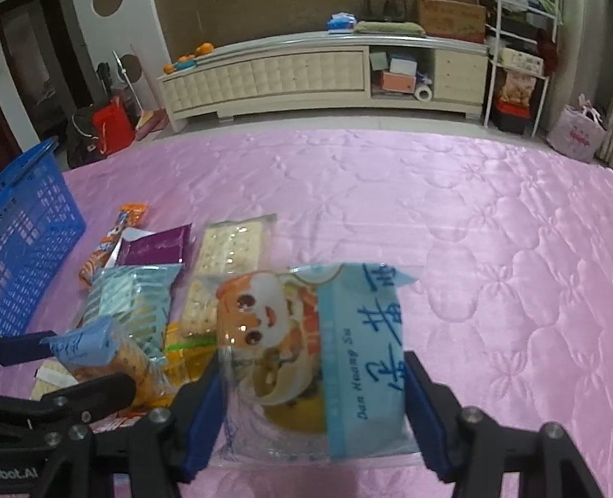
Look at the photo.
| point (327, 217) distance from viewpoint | 26.8 centimetres. |
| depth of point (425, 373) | 9.3 centimetres. |
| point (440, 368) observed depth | 16.4 centimetres. |
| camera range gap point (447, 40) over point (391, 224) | 80.8 centimetres. |
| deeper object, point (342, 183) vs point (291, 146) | Point (291, 146). |
